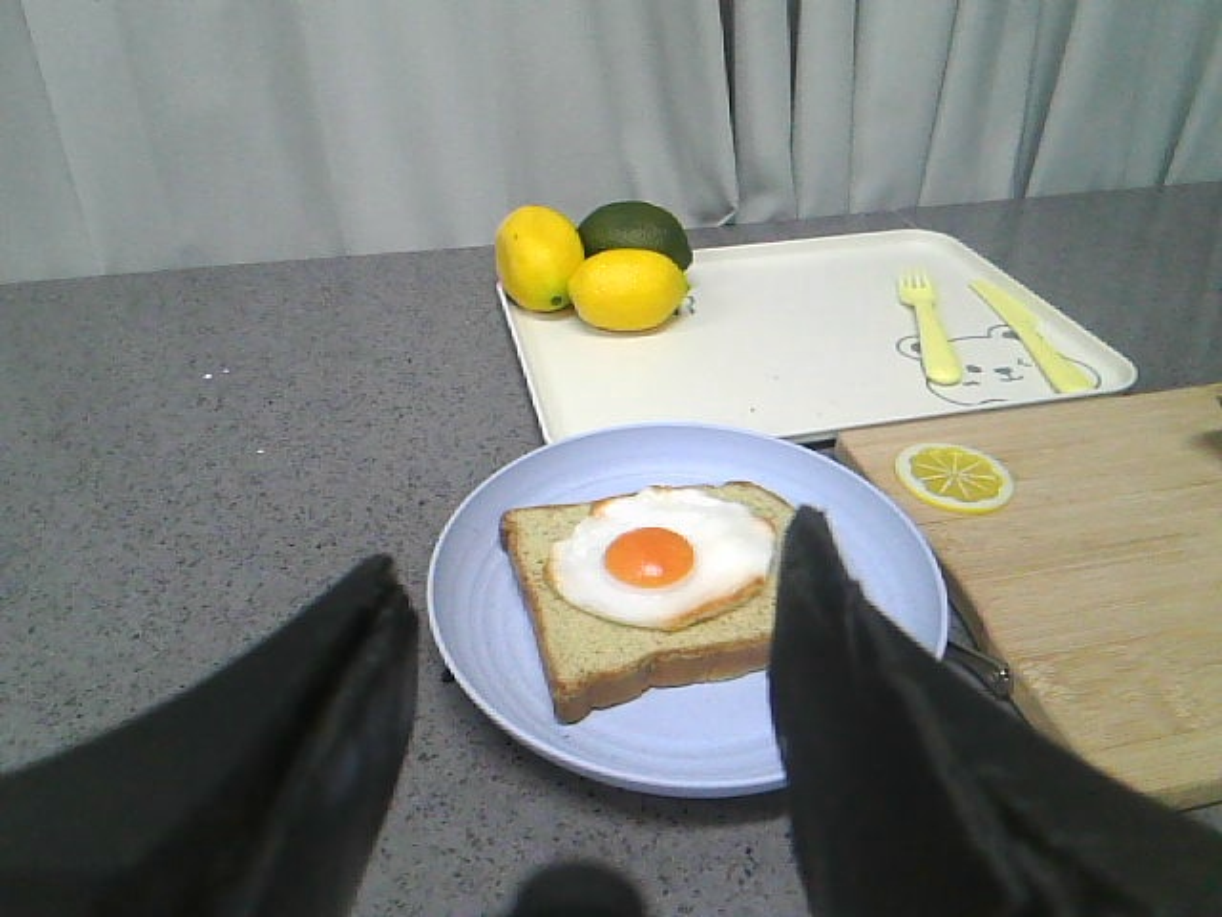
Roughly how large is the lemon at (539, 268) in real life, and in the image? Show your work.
Real span ≈ 7.6 cm
Edges: (539, 205), (539, 310)
Span in pixels = 310 - 205 = 105 px
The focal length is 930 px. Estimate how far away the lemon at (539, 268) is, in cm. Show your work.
Depth = focal length × real span / span in pixels = 930 × 7.6 / 105 = 67.3 cm
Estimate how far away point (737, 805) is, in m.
0.350
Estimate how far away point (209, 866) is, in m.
0.067
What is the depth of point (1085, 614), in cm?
41.8
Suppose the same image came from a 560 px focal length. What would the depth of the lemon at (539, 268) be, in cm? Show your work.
Depth = focal length × real span / span in pixels = 560 × 7.6 / 105 = 40.5 cm
